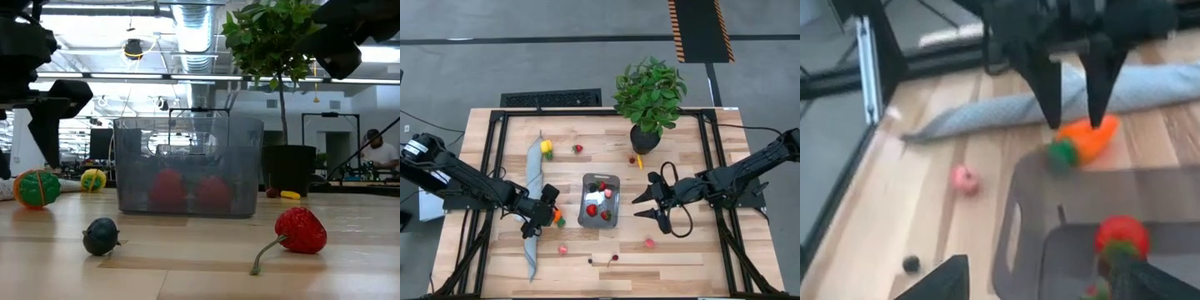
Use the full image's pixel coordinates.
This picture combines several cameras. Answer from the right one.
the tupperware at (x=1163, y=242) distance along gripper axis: 19.0 cm
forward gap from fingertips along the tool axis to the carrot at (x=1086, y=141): 29.0 cm
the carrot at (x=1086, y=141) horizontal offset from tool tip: 7.0 cm right
